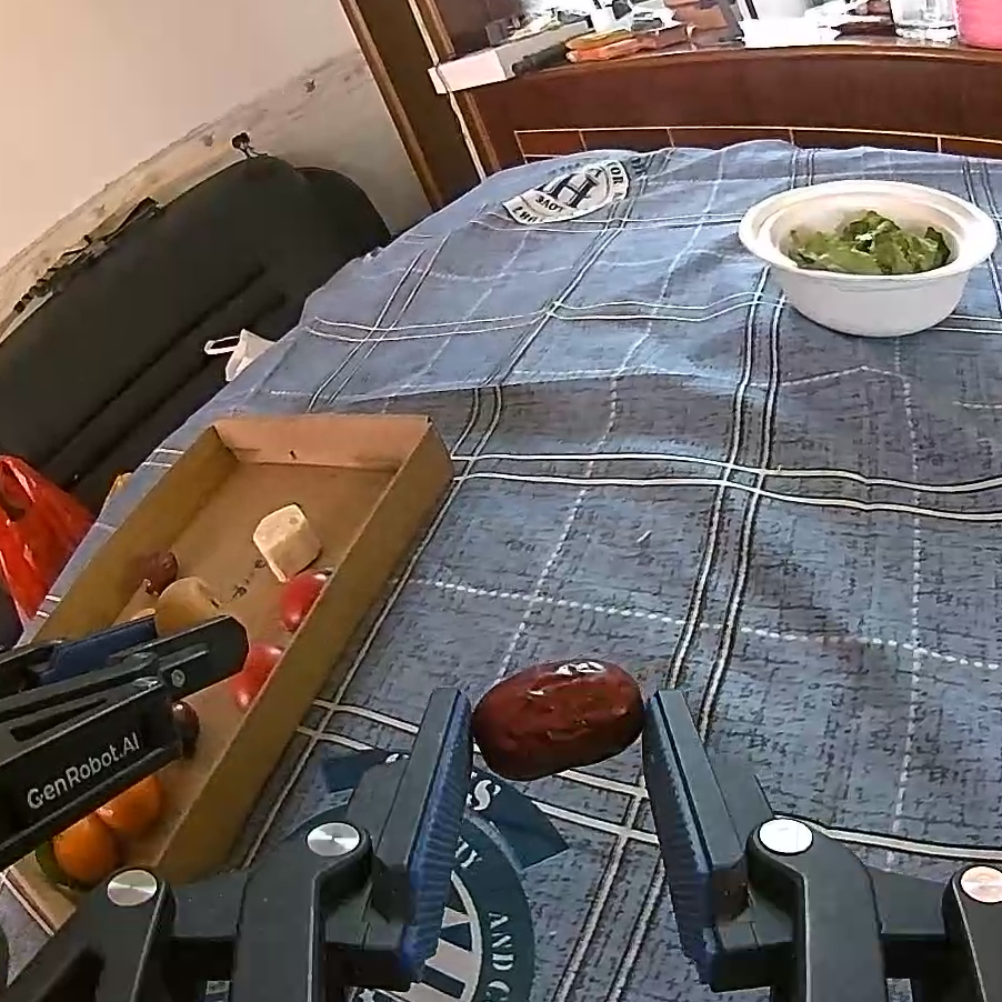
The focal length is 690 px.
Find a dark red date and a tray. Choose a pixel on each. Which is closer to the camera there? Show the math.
Dark red date: at (549, 719), depth ≈ 11.1 cm
Tray: at (266, 463), depth ≈ 43.5 cm
Compare the depths: 11.1 < 43.5
Answer: dark red date
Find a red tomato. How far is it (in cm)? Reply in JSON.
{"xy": [297, 599], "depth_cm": 29.3}
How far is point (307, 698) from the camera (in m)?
0.277
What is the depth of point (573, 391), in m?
0.370
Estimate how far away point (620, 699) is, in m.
0.114
